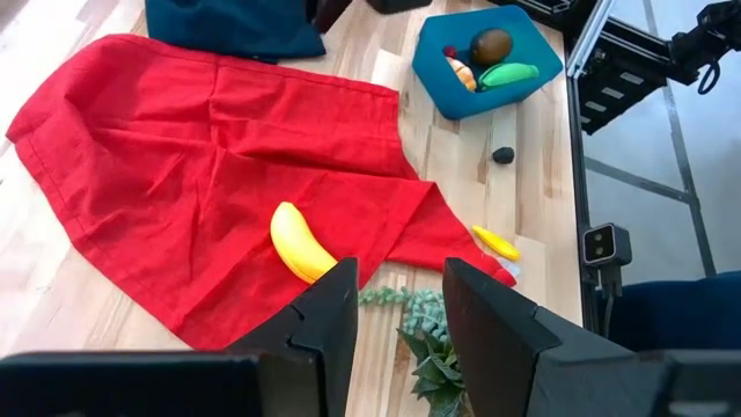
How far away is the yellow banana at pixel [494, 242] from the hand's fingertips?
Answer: About 35.6 cm.
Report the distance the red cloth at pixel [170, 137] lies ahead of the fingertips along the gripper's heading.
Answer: The red cloth at pixel [170, 137]: 29.1 cm.
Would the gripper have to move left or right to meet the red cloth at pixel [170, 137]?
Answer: Left!
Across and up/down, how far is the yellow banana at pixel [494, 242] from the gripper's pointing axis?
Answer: Move 13.2 cm right and 12.8 cm down.
